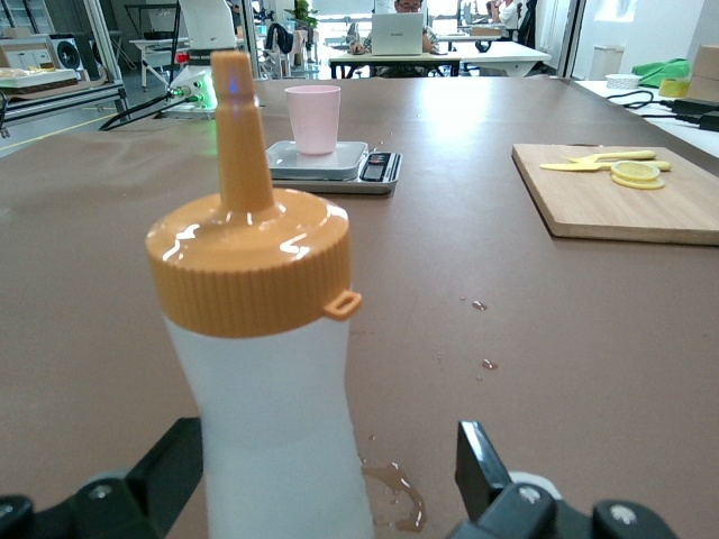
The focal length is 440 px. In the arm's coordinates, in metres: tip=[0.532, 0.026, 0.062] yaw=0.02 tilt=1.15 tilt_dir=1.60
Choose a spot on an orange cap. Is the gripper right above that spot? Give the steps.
Orange cap: pixel (251, 258)
Going straight down, the gripper lands at: (333, 429)
Offset right in the picture: about -0.010 m
Offset up in the picture: about -0.028 m, after correcting for the viewing angle (in raw pixels, the point is above the landing spot)
Picture right, in the arm's axes = (cos(yaw), sin(yaw)) = (cos(0.02), sin(0.02)) = (1.000, 0.020)
Picture up, in the arm's axes = (-sin(yaw), cos(yaw)) = (-0.020, 1.000)
Move = offset right * picture right + offset up * picture up = -0.010 * (1.000, 0.020) + (-0.028) * (-0.020, 1.000) = (-0.009, -0.028) m
Target = tip + move = (0.532, 0.026) + (-0.009, -0.028) = (0.523, -0.002) m
Length of the move = sqrt((-0.009)^2 + (-0.028)^2) = 0.029 m
Lined up (within 0.02 m)? 0.029 >= 0.02, so no
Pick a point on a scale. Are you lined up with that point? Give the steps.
Scale: pixel (353, 171)
Going straight down, the gripper lands at: (333, 429)
Offset right in the picture: about 0.004 m
Offset up in the picture: about 0.443 m
Picture right, in the arm's axes = (cos(yaw), sin(yaw)) = (cos(0.02), sin(0.02)) = (1.000, 0.020)
Picture up, in the arm's axes = (-sin(yaw), cos(yaw)) = (-0.020, 1.000)
Move = offset right * picture right + offset up * picture up = 0.004 * (1.000, 0.020) + 0.443 * (-0.020, 1.000) = (-0.005, 0.443) m
Target = tip + move = (0.532, 0.026) + (-0.005, 0.443) = (0.527, 0.469) m
Length of the move = sqrt((-0.005)^2 + 0.443^2) = 0.443 m
Lined up (within 0.02 m)? 0.443 >= 0.02, so no
